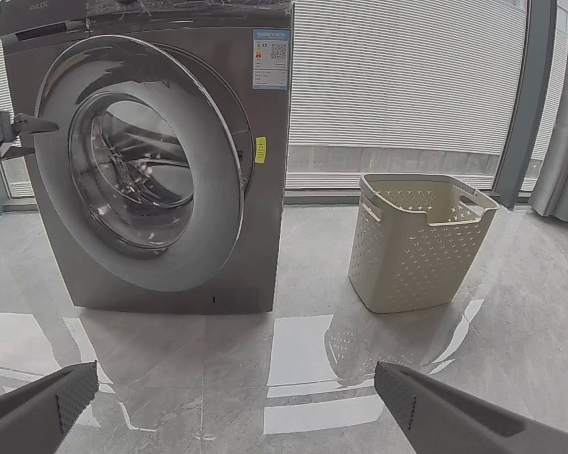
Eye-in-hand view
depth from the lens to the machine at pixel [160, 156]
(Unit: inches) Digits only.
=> 22.2
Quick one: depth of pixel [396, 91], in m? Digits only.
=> 1.337
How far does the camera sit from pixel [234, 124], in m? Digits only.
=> 0.555
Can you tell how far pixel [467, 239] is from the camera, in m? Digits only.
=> 0.794
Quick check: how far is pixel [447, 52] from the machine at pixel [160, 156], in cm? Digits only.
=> 146.9
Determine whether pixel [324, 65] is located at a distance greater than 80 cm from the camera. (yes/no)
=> yes
